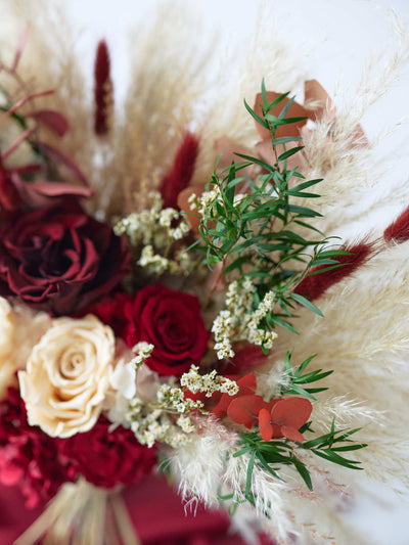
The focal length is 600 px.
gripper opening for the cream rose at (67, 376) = 4.4 cm
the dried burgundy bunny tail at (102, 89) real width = 1.1 cm
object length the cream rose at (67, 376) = 6.6 cm
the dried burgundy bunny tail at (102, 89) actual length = 5.8 cm
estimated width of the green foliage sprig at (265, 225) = 5.8 cm
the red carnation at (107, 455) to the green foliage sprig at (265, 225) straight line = 16.0 cm
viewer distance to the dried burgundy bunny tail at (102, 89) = 36.7 cm
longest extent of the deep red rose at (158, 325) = 5.8 cm
